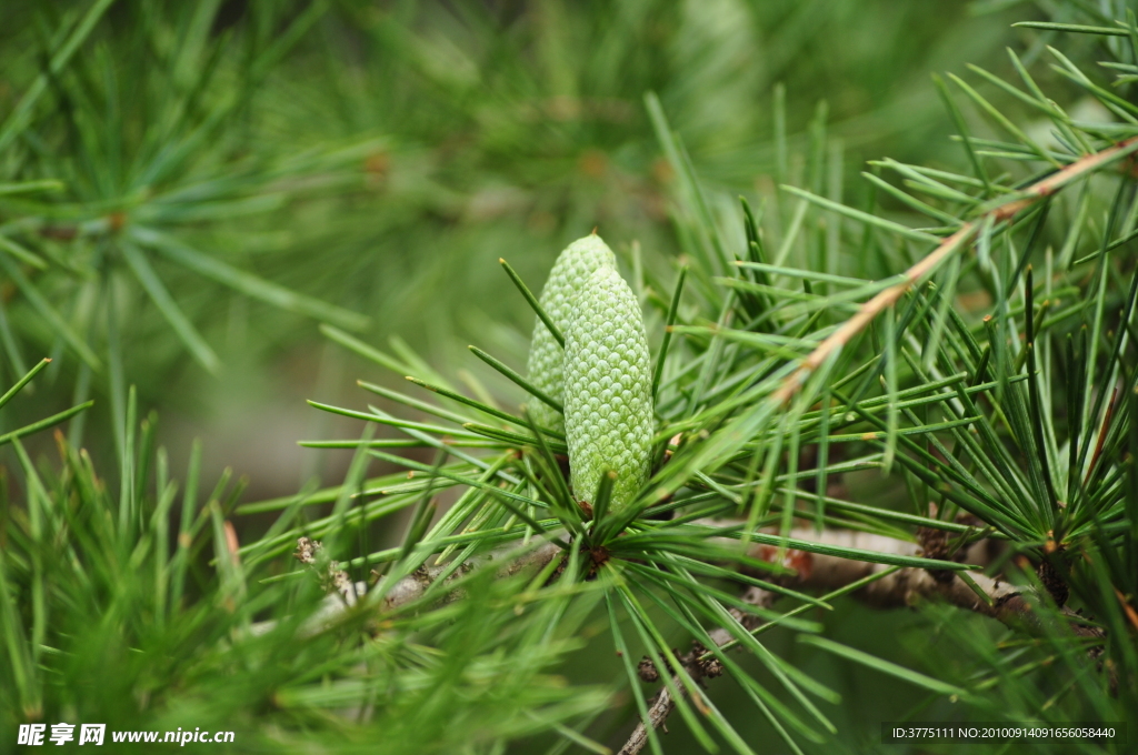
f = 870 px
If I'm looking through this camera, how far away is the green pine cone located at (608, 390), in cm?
12.2
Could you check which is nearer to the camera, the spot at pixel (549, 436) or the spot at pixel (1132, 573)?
spot at pixel (1132, 573)
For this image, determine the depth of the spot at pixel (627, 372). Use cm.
12.2
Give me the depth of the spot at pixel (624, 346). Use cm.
12.2
